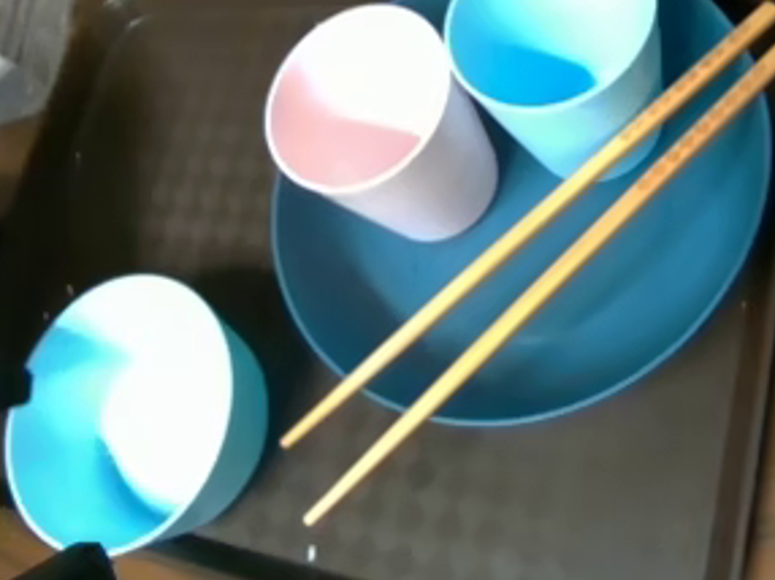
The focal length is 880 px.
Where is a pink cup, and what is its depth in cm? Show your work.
Location: (378, 139)
Opposite edges: (286, 63), (497, 168)
Size in pixels = sqrt((497 - 286)**2 + (168 - 63)**2) = 236 px
Real size ~ 9.3 cm
Depth = focal length * real size / size in pixels = 880 * 9.3 / 236 = 34.7 cm
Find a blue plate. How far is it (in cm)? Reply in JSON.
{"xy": [361, 275], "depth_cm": 38.5}
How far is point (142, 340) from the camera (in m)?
0.406
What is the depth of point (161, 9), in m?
0.506
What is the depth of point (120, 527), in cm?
38.1
